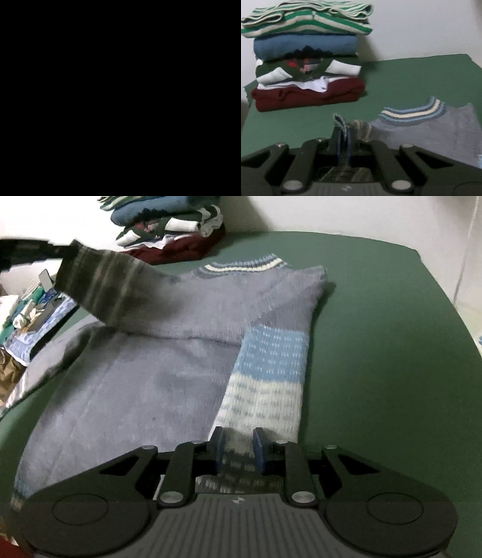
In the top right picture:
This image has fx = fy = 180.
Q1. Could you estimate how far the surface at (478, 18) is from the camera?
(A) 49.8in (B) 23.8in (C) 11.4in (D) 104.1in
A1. (B) 23.8in

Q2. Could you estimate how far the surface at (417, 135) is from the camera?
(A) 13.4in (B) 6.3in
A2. (A) 13.4in

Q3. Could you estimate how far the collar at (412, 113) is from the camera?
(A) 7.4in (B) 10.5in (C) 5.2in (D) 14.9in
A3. (D) 14.9in

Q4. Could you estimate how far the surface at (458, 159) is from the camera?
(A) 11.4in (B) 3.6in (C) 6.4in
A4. (A) 11.4in

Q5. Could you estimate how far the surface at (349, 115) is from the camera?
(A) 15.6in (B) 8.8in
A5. (A) 15.6in

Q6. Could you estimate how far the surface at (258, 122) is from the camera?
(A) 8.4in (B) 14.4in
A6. (B) 14.4in

